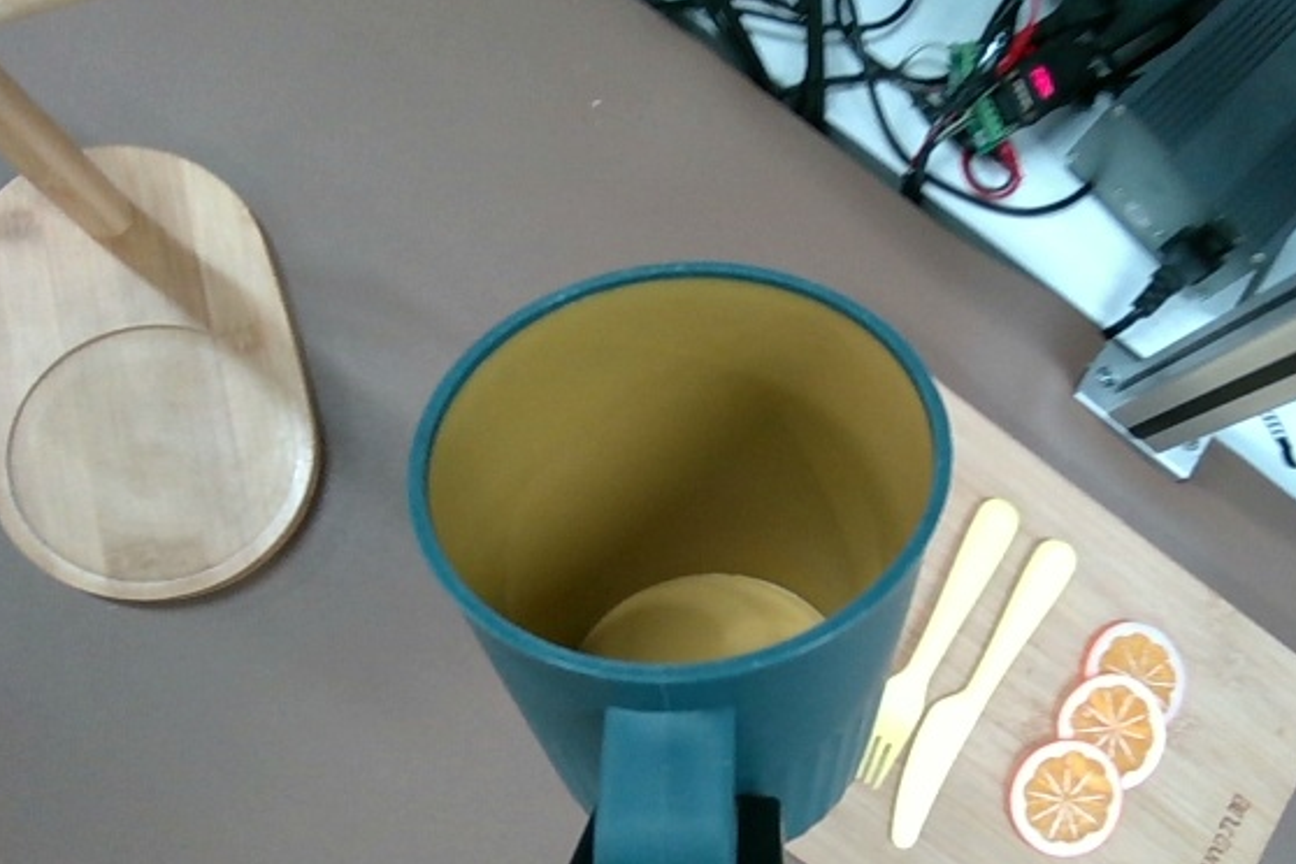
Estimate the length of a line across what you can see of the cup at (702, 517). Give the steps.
True span ≈ 11.1 cm
Edges: (589, 282), (837, 799)
Span in pixels = sqrt((837 - 589)^2 + (799 - 282)^2) = 573 px
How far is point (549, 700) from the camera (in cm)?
13.4
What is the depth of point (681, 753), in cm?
12.5
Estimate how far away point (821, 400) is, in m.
0.17
